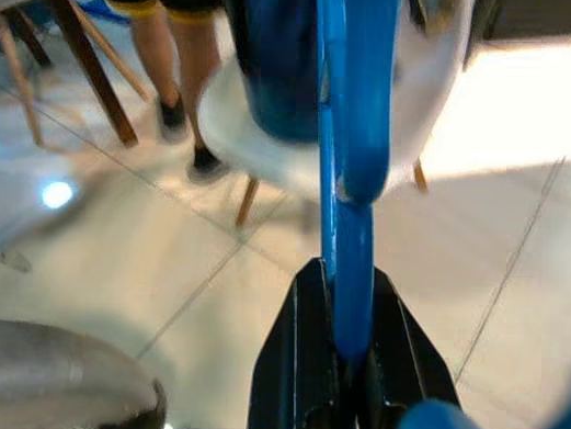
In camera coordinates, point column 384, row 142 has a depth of 60 millimeters.
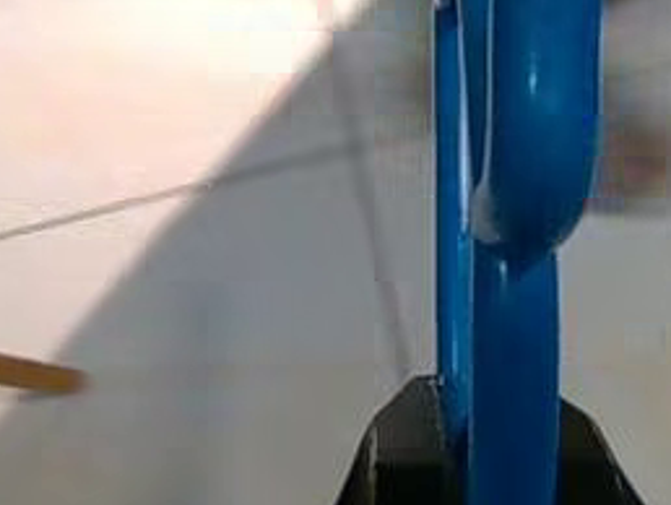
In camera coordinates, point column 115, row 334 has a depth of 865 millimeters.
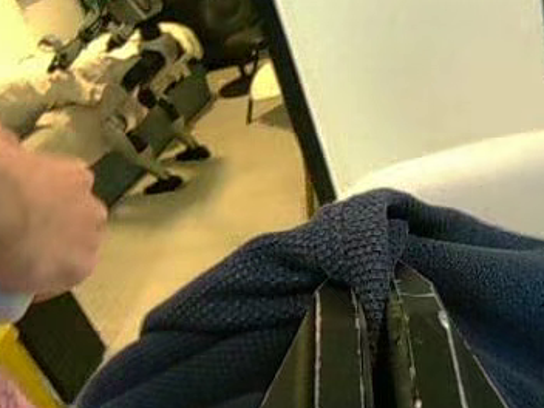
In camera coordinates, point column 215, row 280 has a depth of 113 millimeters.
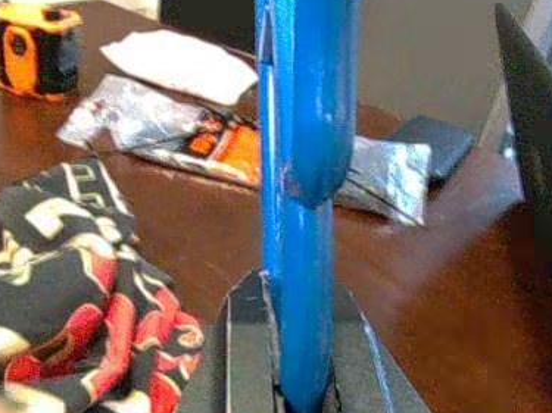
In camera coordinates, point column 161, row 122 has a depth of 538 millimeters.
